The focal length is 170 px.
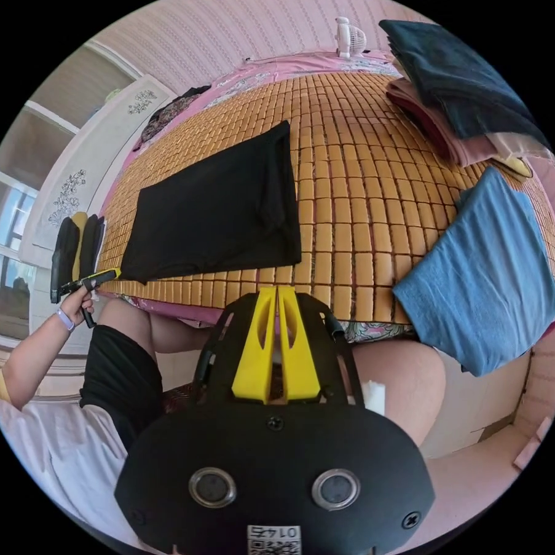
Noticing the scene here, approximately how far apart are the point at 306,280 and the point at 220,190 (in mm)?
224

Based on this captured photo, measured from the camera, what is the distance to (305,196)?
226 mm

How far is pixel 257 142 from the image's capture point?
0.29 metres

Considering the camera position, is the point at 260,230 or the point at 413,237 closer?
the point at 413,237

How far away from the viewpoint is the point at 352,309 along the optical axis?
0.590 ft

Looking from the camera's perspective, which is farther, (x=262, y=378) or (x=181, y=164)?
(x=181, y=164)

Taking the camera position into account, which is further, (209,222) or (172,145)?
(172,145)

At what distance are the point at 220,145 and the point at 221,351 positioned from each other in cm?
47.8

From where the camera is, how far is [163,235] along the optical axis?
1.017 feet

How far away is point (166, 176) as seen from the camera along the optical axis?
40.8 cm

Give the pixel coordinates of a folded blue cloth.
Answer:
(490, 276)

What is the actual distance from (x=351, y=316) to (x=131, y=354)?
1.471 feet

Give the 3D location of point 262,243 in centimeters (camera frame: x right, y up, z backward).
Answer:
(-2.1, 4.6, -22.9)

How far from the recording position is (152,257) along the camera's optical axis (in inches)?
12.08

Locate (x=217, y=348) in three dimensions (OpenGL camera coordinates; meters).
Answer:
(-0.027, -0.032, -0.072)

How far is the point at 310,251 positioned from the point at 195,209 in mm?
233

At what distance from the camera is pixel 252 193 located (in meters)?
0.25

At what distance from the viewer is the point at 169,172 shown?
1.338 feet
